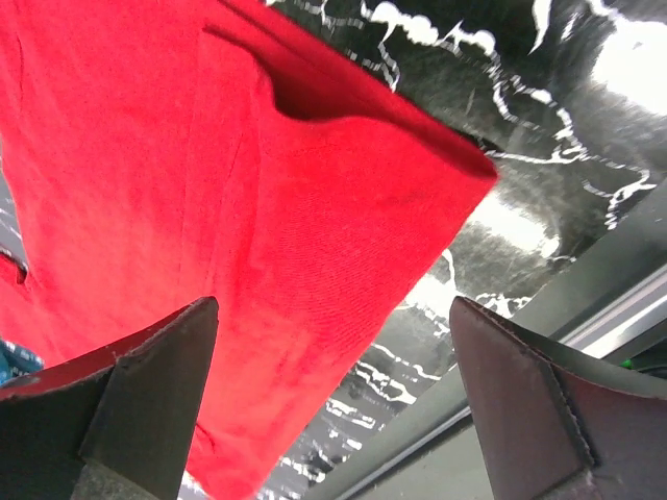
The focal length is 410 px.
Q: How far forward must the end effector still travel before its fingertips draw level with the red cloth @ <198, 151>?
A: ~12.5 cm
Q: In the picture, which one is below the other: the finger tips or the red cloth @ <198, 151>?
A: the finger tips
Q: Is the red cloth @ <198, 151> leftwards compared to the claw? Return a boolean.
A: true
